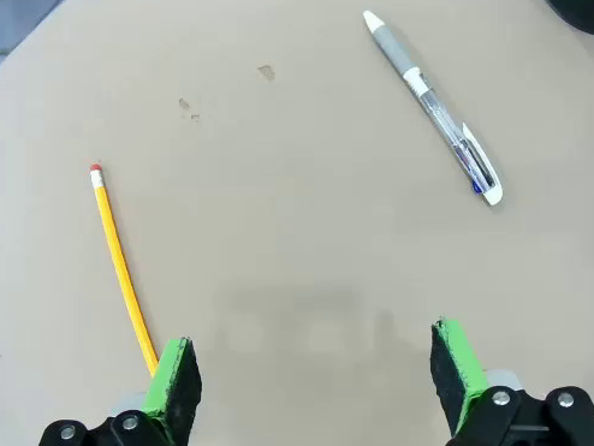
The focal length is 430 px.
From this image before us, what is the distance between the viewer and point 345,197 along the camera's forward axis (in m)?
0.251

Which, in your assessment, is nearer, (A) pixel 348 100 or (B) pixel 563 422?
(B) pixel 563 422

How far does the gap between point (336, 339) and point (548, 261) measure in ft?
0.445

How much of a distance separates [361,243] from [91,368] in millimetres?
200

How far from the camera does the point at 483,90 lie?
0.245 m

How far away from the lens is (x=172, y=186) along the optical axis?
0.883 ft

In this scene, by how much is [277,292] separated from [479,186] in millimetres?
133

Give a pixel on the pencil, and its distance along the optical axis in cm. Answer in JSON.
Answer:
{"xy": [120, 269], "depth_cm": 26.4}

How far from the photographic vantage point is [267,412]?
0.800ft

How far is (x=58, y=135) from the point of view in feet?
0.948

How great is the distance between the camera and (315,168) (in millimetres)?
256

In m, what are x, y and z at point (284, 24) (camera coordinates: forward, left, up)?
(0.271, 0.009, 0.133)

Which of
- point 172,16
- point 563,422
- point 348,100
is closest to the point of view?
point 563,422

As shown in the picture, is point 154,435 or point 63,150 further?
point 63,150

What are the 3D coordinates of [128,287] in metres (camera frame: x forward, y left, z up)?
(0.262, 0.108, -0.041)

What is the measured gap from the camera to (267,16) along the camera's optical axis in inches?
10.76

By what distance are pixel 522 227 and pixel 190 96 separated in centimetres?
22.5

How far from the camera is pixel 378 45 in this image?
0.849ft
